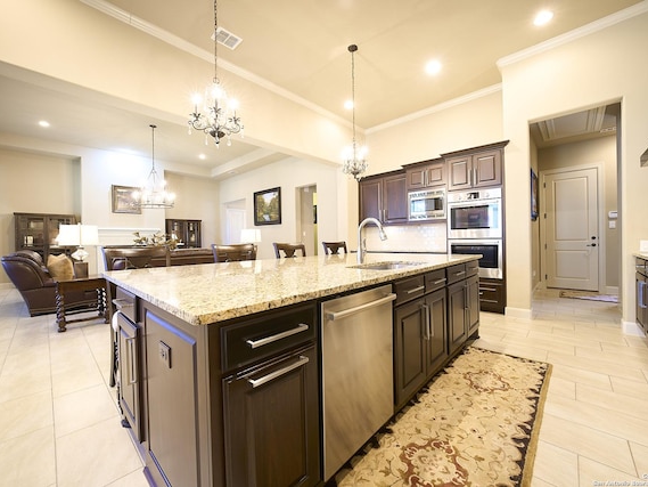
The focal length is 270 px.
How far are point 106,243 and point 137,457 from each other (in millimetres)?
6871

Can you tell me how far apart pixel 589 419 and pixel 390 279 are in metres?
1.47

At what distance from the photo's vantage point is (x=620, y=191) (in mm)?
3240

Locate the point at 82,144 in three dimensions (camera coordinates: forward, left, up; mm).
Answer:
(6339, 5551, 2278)

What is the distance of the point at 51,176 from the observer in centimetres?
665

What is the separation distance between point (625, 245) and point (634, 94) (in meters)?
1.56

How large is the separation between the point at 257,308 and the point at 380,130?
5456 millimetres

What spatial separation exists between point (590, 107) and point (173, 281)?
176 inches

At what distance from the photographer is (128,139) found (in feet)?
20.1

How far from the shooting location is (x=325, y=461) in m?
1.11

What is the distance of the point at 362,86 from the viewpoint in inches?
161

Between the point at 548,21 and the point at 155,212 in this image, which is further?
the point at 155,212

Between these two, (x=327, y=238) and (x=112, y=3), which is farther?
(x=327, y=238)

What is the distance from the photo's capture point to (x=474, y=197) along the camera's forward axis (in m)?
3.84

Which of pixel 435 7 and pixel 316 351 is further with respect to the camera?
pixel 435 7

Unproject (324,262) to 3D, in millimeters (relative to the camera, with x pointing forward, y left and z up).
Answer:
(2268, -1, -161)

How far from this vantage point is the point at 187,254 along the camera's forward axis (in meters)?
4.98

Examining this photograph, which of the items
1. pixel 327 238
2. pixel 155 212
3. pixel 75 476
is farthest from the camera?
pixel 155 212

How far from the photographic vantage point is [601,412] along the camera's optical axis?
1.65m

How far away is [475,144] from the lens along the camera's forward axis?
14.2ft

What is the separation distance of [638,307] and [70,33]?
232 inches

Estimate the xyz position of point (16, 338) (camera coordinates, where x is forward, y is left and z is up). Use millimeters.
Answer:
(3060, 3408, -1049)

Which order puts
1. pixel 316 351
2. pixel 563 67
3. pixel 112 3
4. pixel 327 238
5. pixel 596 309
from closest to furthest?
pixel 316 351
pixel 112 3
pixel 563 67
pixel 596 309
pixel 327 238
